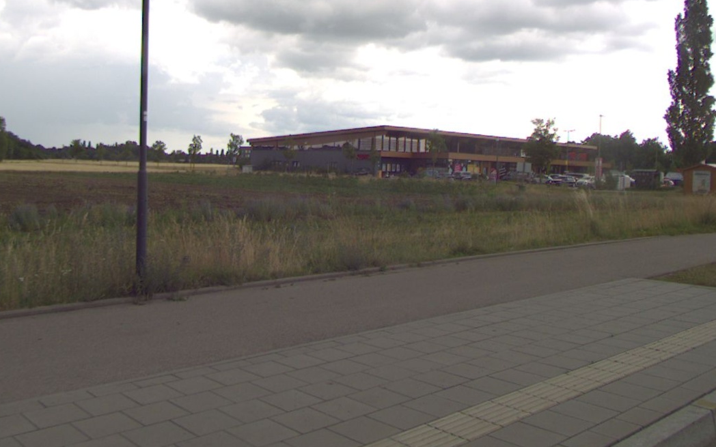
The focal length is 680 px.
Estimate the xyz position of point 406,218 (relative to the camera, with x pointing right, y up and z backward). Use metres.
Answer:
(1.47, 0.18, -22.01)

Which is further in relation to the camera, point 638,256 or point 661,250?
point 661,250

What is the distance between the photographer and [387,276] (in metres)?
8.99

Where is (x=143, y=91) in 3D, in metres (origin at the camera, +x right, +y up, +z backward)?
(-2.32, 1.37, -7.04)

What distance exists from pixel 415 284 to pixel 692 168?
5228cm

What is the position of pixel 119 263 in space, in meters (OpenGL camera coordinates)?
(-2.59, -0.43, -7.16)

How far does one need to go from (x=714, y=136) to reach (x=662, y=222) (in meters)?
49.0

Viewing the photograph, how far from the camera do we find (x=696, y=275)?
951 cm

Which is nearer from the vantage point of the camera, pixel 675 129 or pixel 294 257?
pixel 294 257

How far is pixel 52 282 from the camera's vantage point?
7062mm

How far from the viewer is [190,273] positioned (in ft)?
25.4

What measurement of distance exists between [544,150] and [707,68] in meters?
16.3

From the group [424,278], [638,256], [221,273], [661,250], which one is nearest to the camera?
[221,273]

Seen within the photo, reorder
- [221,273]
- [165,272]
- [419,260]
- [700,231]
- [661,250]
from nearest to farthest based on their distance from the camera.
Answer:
[165,272] < [221,273] < [419,260] < [661,250] < [700,231]

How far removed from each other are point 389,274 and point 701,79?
59.3 meters

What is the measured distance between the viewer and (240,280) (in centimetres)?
804

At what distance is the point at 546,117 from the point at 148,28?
225 feet

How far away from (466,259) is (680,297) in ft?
11.6

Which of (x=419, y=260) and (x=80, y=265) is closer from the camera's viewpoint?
(x=80, y=265)

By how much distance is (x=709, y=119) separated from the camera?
6095 cm

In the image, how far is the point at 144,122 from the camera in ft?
23.1

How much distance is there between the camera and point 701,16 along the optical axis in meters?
60.3

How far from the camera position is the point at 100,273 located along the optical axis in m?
7.26
